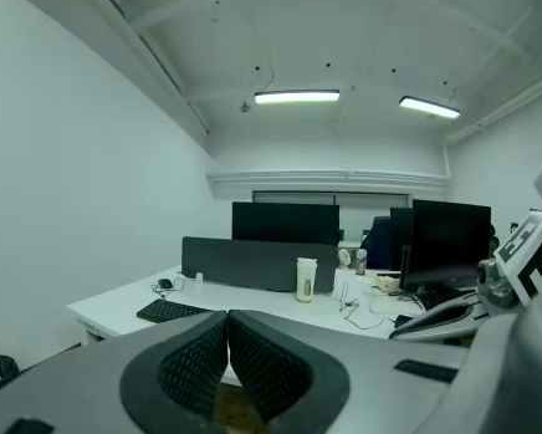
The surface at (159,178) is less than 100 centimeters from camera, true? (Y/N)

N.

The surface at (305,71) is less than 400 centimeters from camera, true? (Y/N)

Y.

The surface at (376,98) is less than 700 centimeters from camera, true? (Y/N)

Y.

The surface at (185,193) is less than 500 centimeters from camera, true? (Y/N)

Y.

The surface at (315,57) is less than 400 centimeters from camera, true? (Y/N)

Y.

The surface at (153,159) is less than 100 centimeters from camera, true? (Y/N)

N.

